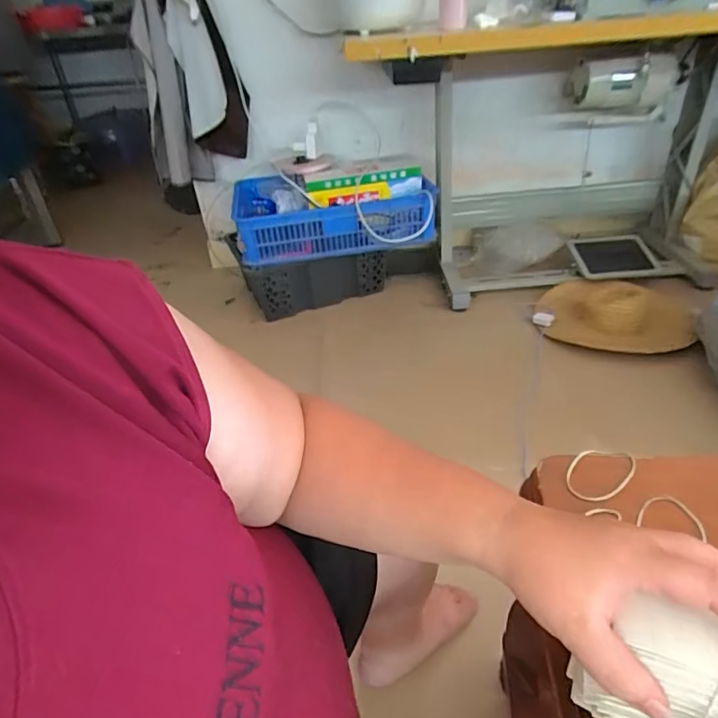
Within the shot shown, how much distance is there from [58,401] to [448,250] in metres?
1.646

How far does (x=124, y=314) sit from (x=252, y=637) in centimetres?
15.8

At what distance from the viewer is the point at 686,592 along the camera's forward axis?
26.2 centimetres

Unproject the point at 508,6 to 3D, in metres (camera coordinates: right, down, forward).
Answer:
(0.368, -0.868, 1.248)

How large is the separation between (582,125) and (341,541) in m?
1.705

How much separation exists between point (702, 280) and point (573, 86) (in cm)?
75.1

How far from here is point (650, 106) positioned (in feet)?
5.119

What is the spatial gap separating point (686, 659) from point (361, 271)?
1.409m

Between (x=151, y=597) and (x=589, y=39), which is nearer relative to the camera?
(x=151, y=597)

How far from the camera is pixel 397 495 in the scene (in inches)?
13.37

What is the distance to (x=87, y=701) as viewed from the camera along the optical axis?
180mm

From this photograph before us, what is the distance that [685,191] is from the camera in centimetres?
163.1

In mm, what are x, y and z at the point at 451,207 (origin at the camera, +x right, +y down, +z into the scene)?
(308, -504, 1691)

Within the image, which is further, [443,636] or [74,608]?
[443,636]

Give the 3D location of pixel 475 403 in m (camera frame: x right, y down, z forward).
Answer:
(0.363, 0.139, 1.577)

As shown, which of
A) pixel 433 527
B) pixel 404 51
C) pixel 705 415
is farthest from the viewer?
pixel 705 415

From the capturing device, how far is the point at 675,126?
1596 mm

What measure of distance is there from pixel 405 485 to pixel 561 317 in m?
1.236

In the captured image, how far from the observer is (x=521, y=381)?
4.827ft

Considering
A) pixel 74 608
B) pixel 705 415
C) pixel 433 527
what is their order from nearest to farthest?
pixel 74 608 < pixel 433 527 < pixel 705 415

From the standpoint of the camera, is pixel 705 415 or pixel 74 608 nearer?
pixel 74 608

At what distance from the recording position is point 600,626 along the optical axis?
26.3cm

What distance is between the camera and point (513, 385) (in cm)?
149.7
